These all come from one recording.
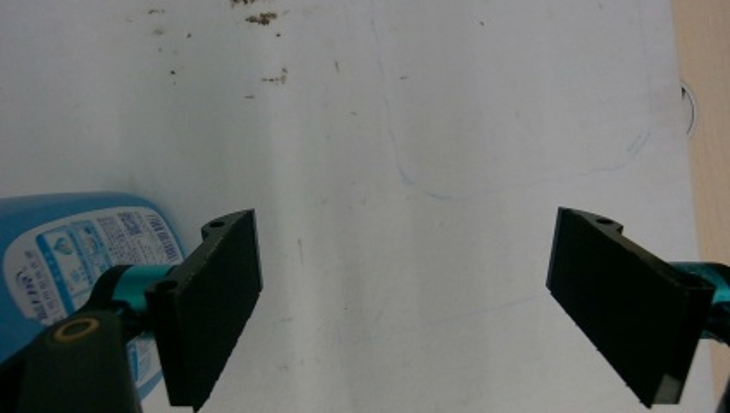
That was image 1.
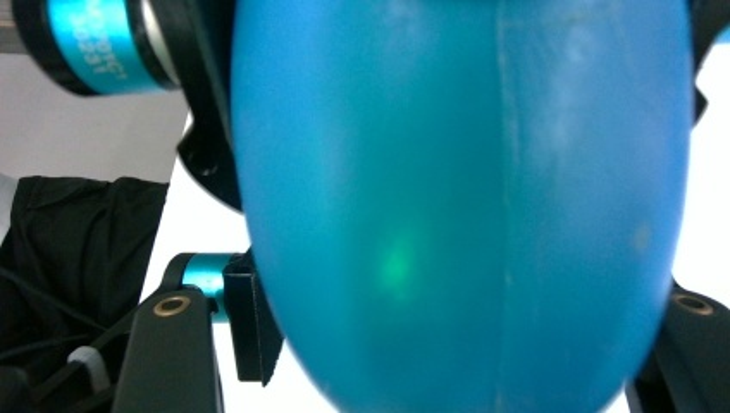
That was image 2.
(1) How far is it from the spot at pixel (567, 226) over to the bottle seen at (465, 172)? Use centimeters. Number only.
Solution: 1.1
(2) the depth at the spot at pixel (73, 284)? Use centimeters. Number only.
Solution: 33.0
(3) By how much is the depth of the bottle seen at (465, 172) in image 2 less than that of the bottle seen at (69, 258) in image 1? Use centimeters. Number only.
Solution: 7.7
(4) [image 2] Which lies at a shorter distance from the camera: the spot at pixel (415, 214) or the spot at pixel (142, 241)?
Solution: spot at pixel (415, 214)
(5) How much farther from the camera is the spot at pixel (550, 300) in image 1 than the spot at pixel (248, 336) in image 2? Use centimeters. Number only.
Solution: 16.1
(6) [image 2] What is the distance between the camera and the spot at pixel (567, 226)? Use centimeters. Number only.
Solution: 3.5
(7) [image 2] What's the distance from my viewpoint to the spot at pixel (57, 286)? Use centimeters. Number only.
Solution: 32.6
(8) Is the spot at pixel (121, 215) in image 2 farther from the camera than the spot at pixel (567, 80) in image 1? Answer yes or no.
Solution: Yes.
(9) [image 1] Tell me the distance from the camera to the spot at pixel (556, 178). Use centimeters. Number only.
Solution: 23.4
